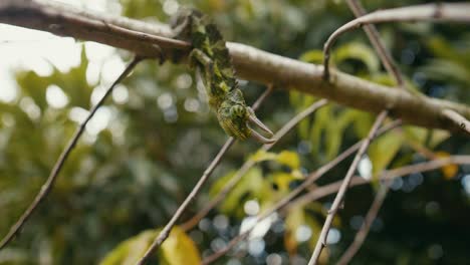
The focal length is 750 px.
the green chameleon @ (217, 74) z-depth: 62.2 centimetres
